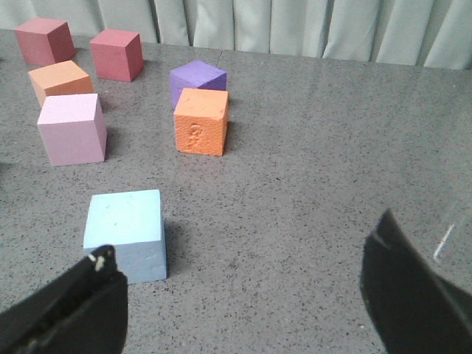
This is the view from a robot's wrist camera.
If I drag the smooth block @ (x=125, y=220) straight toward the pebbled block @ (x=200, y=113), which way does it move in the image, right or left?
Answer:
right
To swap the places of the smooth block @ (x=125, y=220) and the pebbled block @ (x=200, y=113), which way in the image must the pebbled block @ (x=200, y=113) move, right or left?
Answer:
left
